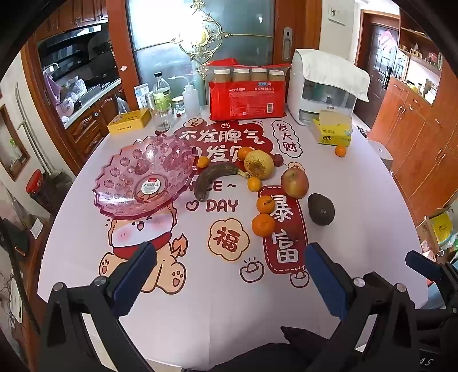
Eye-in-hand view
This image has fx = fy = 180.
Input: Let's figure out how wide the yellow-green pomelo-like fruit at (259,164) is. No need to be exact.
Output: 74 millimeters.
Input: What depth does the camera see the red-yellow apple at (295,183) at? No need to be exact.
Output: 361 millimeters.
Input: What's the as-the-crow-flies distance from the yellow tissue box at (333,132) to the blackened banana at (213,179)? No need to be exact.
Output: 433 millimeters.
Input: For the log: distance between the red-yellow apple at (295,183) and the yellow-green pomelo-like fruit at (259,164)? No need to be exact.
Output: 91 millimeters.
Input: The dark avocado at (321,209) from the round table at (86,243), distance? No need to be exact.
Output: 557 millimeters.
